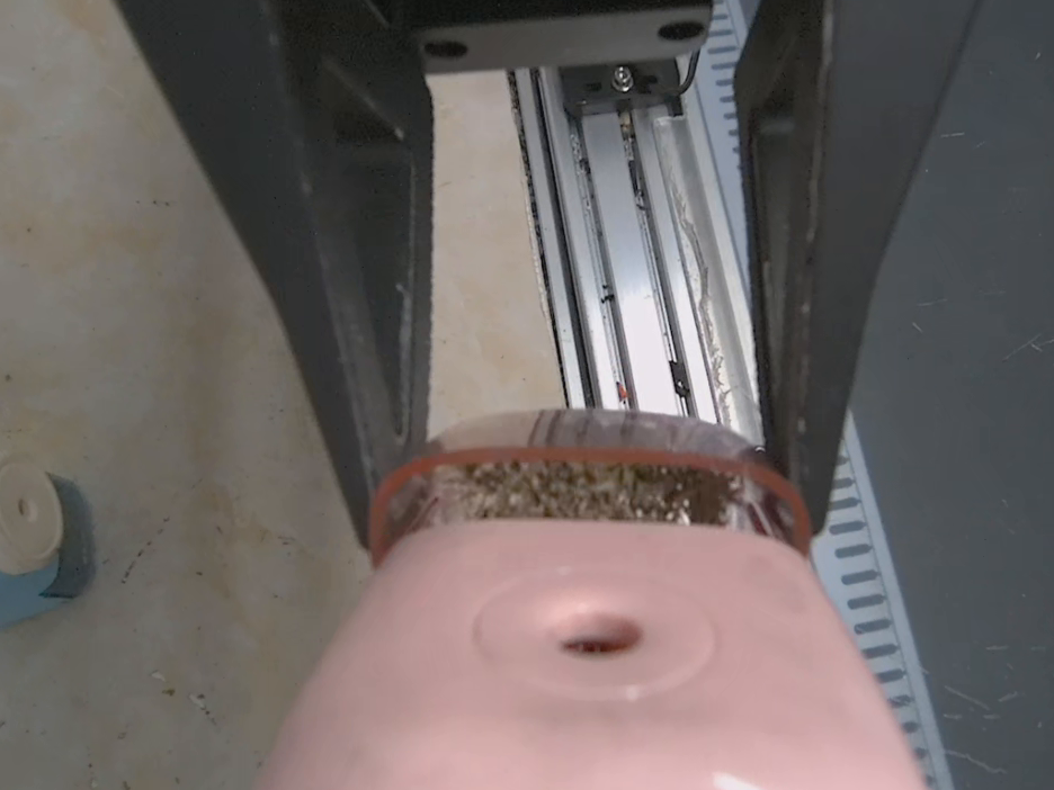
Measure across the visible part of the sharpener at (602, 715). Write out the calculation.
Physical size ≈ 4.7 cm
Edges: (291, 715), (891, 715)
Size in the image = 891 - 291 = 600 px
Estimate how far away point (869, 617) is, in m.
0.360
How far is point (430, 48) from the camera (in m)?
0.117
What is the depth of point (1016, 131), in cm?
42.5
